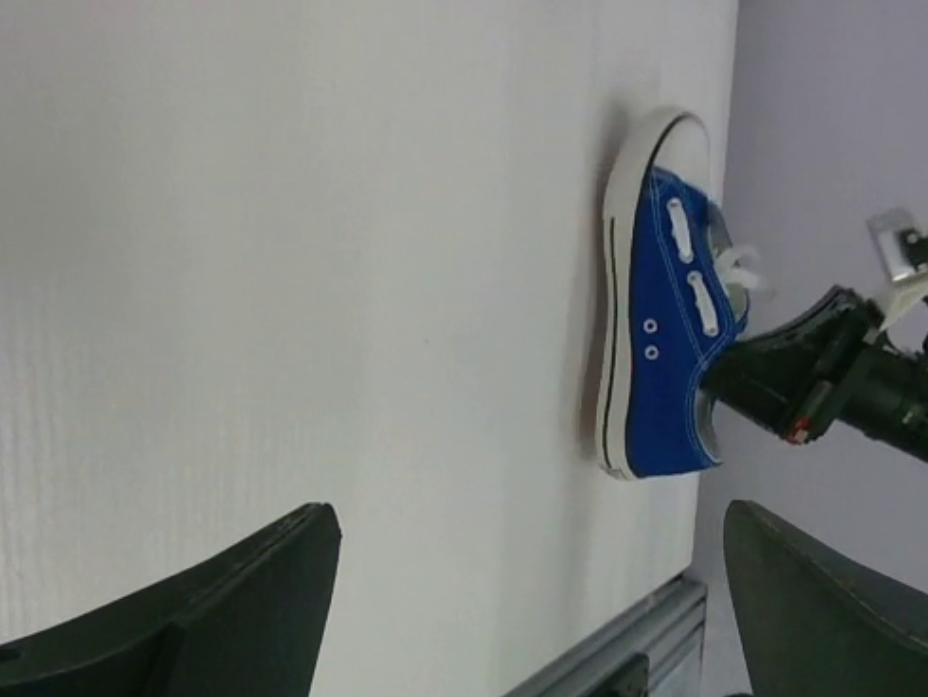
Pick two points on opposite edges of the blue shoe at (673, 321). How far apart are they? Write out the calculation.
Physical size ≈ 25.1 cm
Edge pixels: (669, 473), (679, 110)
Apparent size = √((679 − 669)² + (473 − 110)²) = 363 px
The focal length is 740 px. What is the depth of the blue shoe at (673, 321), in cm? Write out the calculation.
Depth = focal length × physical size / apparent size = 740 × 25.1 / 363 = 51.2 cm
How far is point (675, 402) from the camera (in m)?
0.488
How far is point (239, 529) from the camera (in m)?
0.271
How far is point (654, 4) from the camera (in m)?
0.564
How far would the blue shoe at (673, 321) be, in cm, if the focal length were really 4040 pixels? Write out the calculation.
Depth = focal length × physical size / apparent size = 4040 × 25.1 / 363 = 279.3 cm
